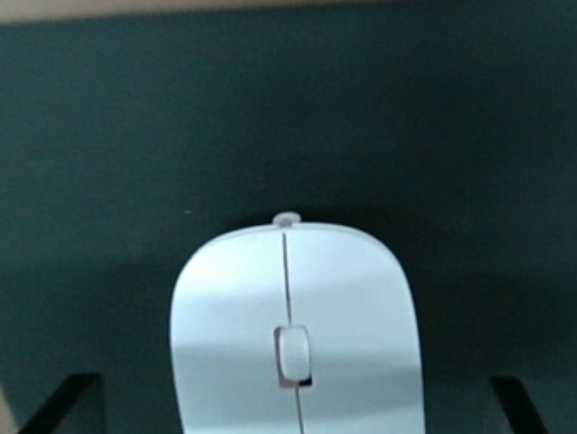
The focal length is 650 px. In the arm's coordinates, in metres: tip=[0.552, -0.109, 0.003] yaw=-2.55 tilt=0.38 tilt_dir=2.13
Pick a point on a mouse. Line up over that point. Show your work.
Mouse: at (292, 319)
Going straight down, the gripper lands at: (296, 392)
Gap right in the image: about 0.000 m
Gap up in the image: about 0.025 m
Image right, in the arm's axes = (cos(yaw), sin(yaw)) = (cos(-2.55), sin(-2.55)) = (-0.830, -0.558)
Image up, in the arm's axes = (-sin(yaw), cos(yaw)) = (0.558, -0.830)
Move = gap right * image right + gap up * image up = 0.000 * (-0.830, -0.558) + 0.025 * (0.558, -0.830) = (0.014, -0.021) m
Target = tip + move = (0.552, -0.109) + (0.014, -0.021) = (0.566, -0.130) m
Distance to move = sqrt(0.014^2 + (-0.021)^2) = 0.025 m
Lined up to begin with (within 0.02 m)? 0.025 >= 0.02, so no
